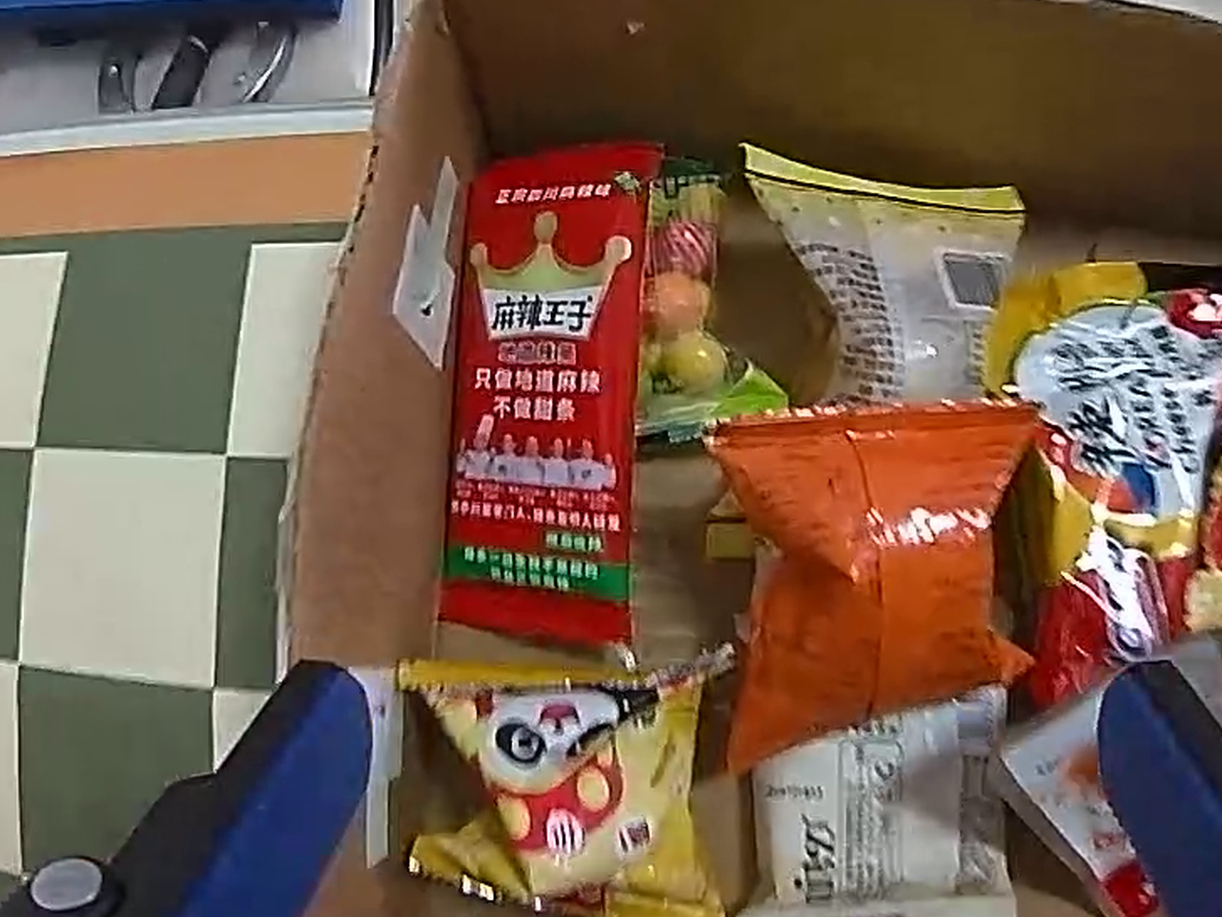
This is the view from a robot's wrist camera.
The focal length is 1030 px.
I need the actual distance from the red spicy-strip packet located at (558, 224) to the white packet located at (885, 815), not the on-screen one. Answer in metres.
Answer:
0.180 metres
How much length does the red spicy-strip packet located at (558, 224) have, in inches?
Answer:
5.2 inches
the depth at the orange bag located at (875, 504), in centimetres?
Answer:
23.7 centimetres
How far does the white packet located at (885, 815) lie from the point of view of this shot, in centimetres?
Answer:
25.2 centimetres
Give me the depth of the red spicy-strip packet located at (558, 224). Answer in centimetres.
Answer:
27.2 centimetres
